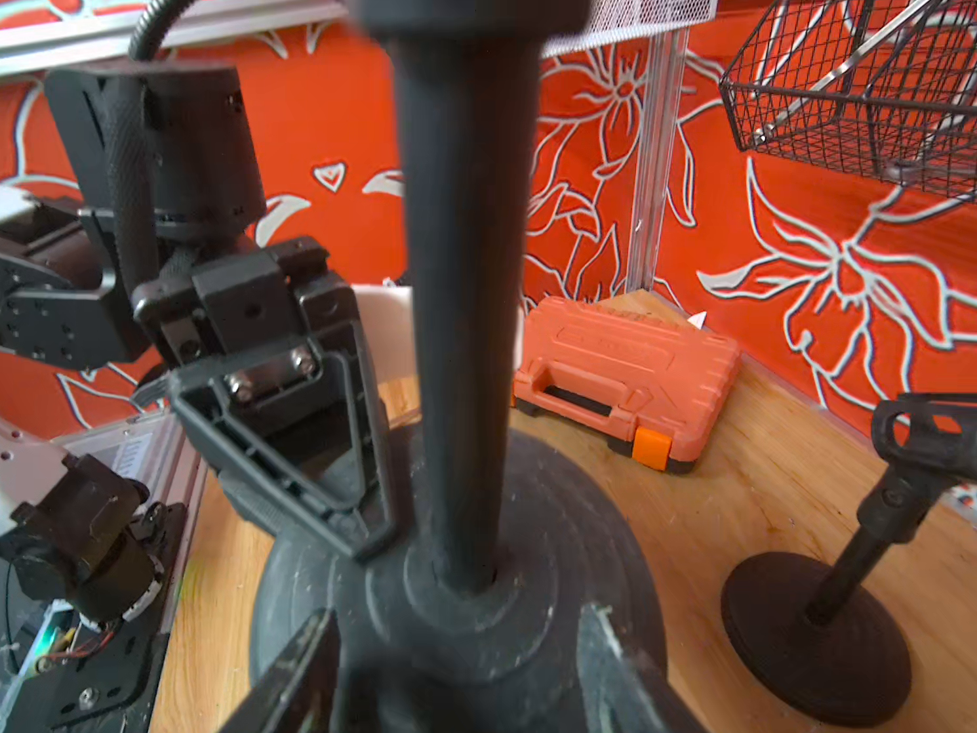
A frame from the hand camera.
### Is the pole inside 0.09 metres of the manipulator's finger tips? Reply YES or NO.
YES

